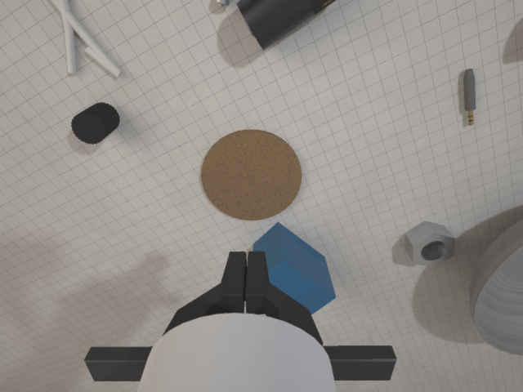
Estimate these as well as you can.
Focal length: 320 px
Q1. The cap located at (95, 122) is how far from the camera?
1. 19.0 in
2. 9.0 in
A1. 2.

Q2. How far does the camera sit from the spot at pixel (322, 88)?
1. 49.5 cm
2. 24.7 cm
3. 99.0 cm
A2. 2.

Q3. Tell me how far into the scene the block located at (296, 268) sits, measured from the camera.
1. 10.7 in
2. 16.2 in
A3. 1.

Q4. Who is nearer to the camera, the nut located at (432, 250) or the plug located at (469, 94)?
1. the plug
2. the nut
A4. 1.

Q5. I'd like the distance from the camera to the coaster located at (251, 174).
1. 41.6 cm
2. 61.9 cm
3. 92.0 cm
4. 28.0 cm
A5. 4.

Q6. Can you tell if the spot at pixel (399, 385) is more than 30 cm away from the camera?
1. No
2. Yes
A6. 2.

